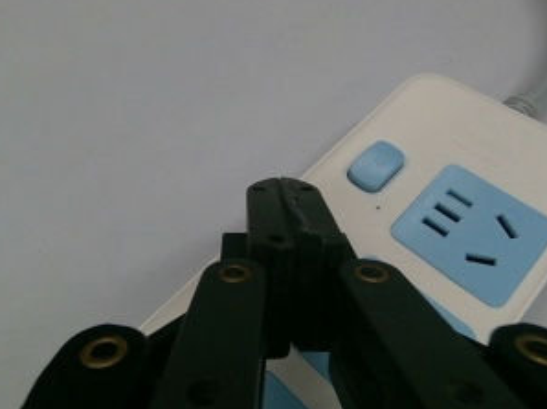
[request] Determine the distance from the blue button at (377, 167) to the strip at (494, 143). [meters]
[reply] 0.039
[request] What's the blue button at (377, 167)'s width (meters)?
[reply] 0.012
